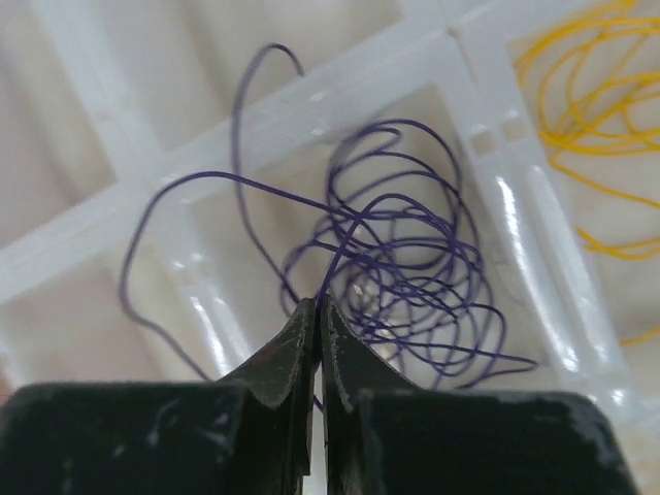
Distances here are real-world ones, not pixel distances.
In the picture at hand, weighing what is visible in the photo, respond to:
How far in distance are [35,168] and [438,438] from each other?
307 mm

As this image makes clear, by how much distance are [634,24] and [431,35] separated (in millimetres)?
109

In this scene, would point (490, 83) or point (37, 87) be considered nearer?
point (490, 83)

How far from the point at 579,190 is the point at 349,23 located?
0.14m

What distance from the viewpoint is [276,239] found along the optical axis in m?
0.22

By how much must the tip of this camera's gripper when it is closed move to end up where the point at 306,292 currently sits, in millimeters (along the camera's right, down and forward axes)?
(-9, 3, 74)

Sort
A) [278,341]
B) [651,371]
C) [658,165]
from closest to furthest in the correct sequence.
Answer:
[278,341]
[658,165]
[651,371]

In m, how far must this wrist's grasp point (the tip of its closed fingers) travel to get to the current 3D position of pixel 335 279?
0.07

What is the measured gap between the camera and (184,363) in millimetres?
260

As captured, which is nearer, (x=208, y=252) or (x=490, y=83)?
(x=490, y=83)

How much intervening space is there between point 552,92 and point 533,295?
0.344 feet

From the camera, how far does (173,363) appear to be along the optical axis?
0.26 meters

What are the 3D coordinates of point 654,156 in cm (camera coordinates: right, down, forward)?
(14.7, -4.3, 18.1)

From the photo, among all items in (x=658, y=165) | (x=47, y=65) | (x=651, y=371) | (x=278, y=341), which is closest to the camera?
(x=278, y=341)

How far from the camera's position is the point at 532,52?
0.592 feet

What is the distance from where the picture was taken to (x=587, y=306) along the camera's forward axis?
0.419 feet

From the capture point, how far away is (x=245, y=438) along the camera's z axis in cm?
3.2

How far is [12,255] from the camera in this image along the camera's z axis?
0.582 feet

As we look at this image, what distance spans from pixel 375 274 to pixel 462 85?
0.11 m

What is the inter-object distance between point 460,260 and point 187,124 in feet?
0.47

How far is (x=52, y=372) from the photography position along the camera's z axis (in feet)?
0.67

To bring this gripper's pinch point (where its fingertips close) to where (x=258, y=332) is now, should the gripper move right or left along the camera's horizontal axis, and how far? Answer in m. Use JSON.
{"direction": "left", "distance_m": 0.026}

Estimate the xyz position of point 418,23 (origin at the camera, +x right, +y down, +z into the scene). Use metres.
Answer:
(0.027, -0.070, 0.123)

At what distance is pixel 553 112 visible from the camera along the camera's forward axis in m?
0.18

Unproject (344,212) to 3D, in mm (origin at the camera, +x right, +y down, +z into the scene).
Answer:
(8, -20, 208)

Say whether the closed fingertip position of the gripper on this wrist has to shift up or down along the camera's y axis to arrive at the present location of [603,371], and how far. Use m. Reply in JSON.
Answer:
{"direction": "down", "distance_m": 0.020}

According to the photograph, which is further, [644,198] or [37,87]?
[37,87]
